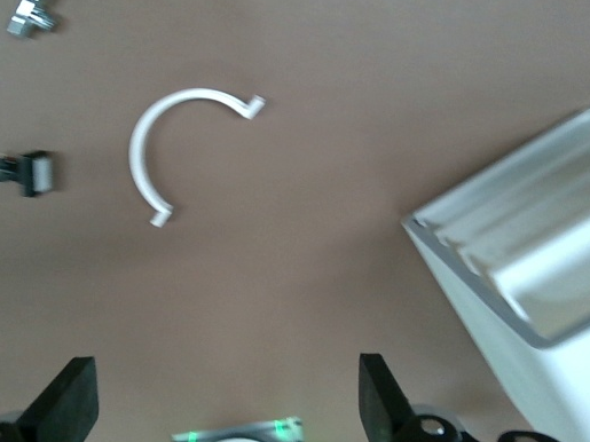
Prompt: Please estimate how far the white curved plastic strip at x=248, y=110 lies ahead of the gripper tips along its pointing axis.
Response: 36.3 cm in the pointing direction.

